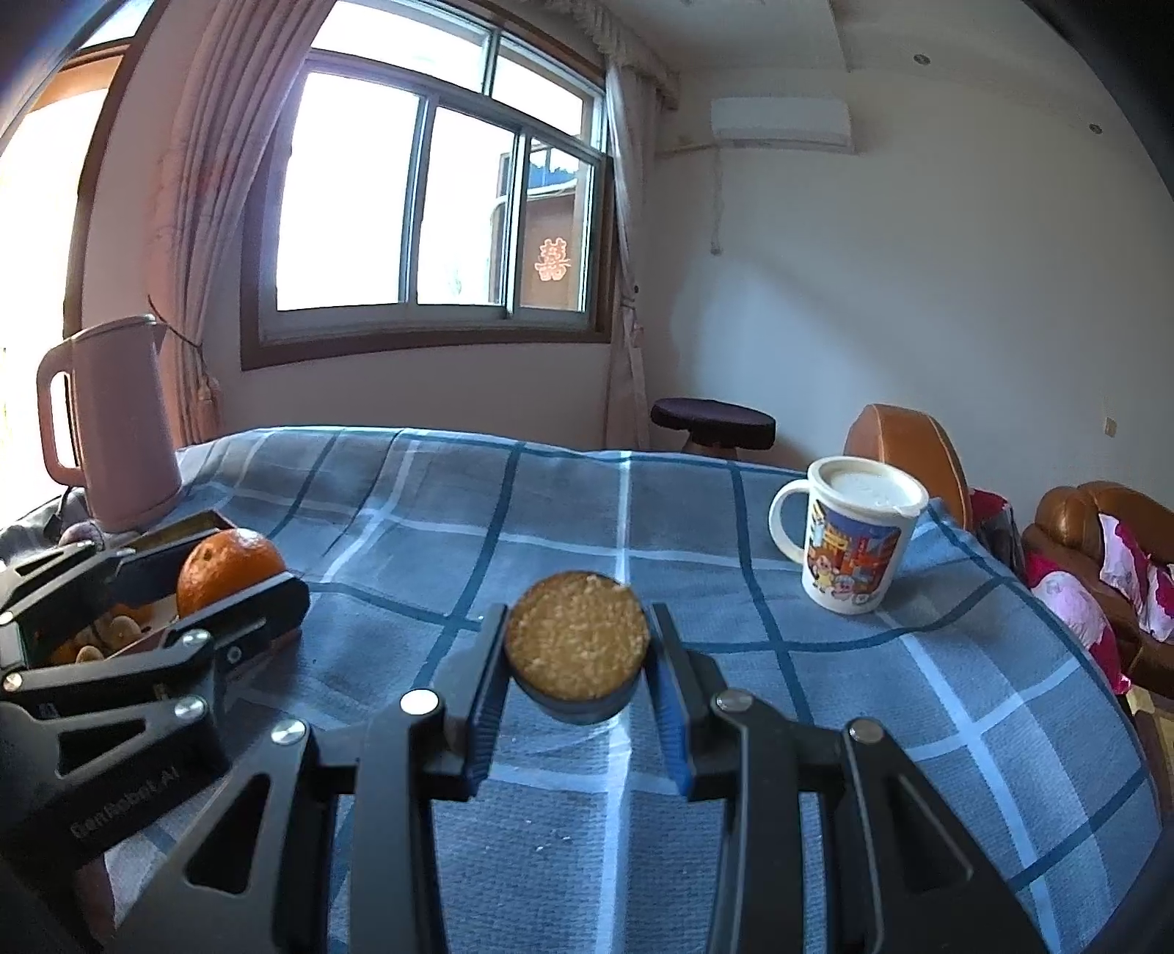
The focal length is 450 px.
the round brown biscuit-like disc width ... 3 cm
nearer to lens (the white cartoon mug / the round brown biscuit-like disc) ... the round brown biscuit-like disc
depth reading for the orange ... 11 cm
